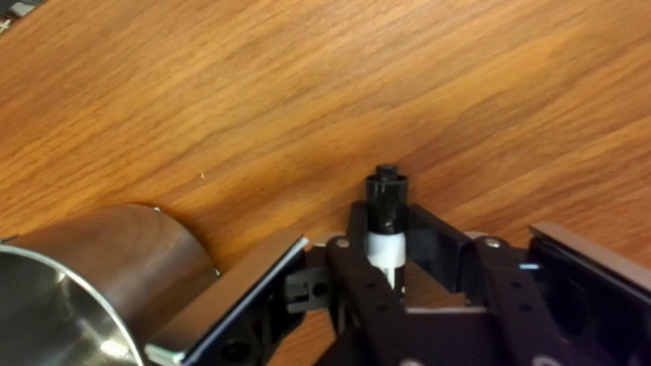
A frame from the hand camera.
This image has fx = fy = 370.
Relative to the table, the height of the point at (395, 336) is 101 millimeters.
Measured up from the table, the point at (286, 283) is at 65 millimeters.
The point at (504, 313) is 93 millimeters above the table.
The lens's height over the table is 170 millimeters.
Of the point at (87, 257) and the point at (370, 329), the point at (370, 329) is higher.
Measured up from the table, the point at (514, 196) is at 0 millimeters.
